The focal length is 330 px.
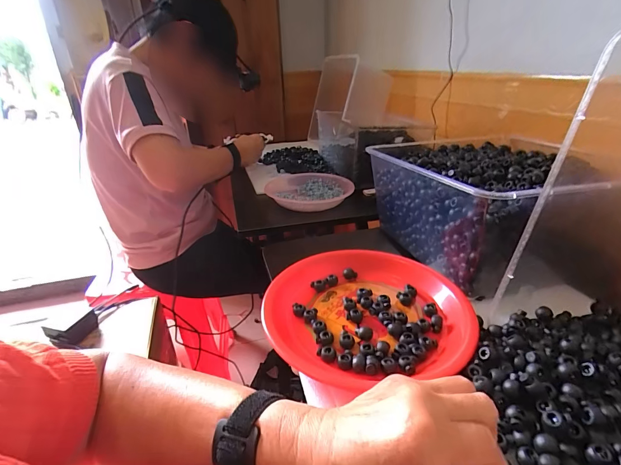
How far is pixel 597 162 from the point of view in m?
0.49

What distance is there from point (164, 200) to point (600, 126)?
840mm

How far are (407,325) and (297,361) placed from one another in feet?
0.42

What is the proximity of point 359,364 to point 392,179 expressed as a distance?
311 mm

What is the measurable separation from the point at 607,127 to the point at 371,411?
53.8 cm

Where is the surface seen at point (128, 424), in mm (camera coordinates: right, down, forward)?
(-146, 154, 268)

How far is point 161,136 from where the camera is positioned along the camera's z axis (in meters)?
0.65

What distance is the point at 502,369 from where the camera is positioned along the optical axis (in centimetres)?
29.7

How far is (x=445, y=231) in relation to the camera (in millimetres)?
426

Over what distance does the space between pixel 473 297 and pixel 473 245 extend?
7.3cm

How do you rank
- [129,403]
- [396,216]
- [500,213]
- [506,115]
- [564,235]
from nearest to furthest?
[129,403] < [500,213] < [564,235] < [396,216] < [506,115]

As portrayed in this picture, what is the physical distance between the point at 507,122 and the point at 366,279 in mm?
508

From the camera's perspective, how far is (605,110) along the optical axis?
482 mm

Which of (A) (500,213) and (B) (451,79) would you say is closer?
(A) (500,213)

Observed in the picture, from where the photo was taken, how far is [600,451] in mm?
235

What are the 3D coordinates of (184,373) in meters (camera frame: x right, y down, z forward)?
(-0.115, 0.129, 0.304)

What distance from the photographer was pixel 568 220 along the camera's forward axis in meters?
0.37

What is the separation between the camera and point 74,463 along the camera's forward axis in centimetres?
25.2

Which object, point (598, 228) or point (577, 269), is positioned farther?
point (577, 269)

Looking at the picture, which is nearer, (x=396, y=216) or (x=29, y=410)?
(x=29, y=410)

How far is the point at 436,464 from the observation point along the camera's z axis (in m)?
0.18

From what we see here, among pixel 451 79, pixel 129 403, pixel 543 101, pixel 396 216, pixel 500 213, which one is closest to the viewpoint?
pixel 129 403

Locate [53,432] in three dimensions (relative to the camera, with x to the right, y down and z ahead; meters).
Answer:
(-0.175, 0.136, 0.228)
